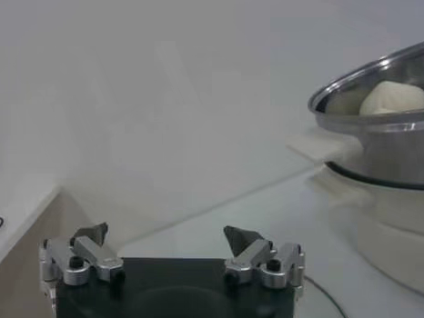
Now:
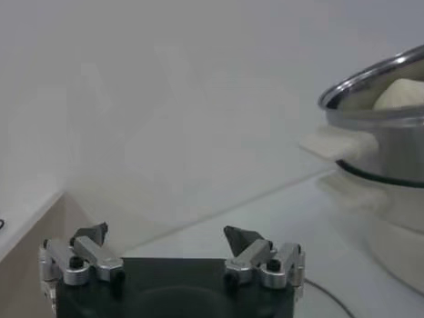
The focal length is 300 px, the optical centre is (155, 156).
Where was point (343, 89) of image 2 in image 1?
[331, 90]
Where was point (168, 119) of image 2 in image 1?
[163, 117]
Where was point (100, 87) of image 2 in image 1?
[96, 86]
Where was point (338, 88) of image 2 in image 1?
[327, 90]
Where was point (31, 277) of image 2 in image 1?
[29, 273]
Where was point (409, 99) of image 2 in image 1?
[394, 101]
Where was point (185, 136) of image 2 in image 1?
[179, 134]
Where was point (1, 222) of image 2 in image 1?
[0, 220]
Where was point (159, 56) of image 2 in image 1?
[154, 56]
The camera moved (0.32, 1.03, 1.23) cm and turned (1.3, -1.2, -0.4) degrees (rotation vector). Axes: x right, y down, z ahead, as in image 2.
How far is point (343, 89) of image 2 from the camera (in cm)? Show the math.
Same point in image 1: (331, 90)
Lens distortion: small
Without the rotation = (331, 90) rotated by (-1.3, 1.2, 0.4) degrees = (339, 98)
Shift in y = 98 − 89 = 9 px, too small to triangulate
Depth ≈ 39.5 cm
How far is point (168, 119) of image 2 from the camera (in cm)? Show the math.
Same point in image 1: (163, 117)
Lens distortion: small
Without the rotation = (163, 117) rotated by (-1.3, 1.2, 0.4) degrees = (170, 124)
Shift in y = 124 − 119 = 5 px, too small to triangulate
Depth ≈ 63.8 cm
